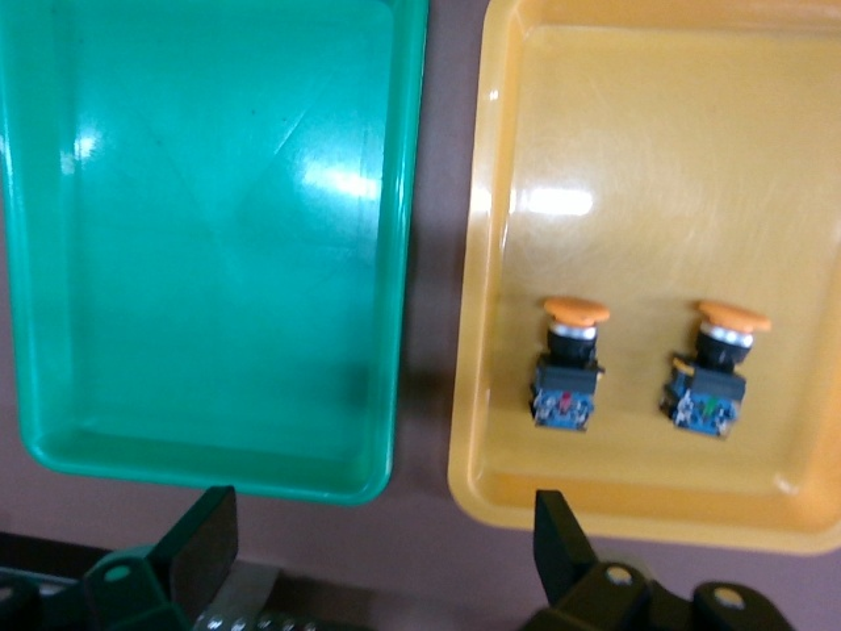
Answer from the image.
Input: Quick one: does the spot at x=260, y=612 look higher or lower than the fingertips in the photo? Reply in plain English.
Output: In the photo, the spot at x=260, y=612 appears lower than the fingertips.
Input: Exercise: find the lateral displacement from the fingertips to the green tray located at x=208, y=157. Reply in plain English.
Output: 12.4 cm left to line up with the green tray located at x=208, y=157.
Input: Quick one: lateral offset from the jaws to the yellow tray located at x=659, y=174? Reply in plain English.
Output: 15.5 cm right, approximately.
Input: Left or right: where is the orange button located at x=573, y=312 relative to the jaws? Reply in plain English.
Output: The answer is right.
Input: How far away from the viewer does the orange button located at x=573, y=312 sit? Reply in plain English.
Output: Somewhere near 30.2 cm.
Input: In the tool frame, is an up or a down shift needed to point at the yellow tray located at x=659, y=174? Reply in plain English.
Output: In the end effector's frame, pointing straight at the yellow tray located at x=659, y=174 requires the gripper to move up.
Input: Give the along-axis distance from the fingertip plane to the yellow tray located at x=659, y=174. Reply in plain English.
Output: 15.7 cm in the pointing direction.
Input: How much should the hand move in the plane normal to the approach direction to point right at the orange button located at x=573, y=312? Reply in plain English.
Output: Aligning the claw with the orange button located at x=573, y=312 in gripper coordinates takes 10.1 cm right and 4.7 cm up.
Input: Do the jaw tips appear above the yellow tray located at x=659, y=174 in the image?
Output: No.
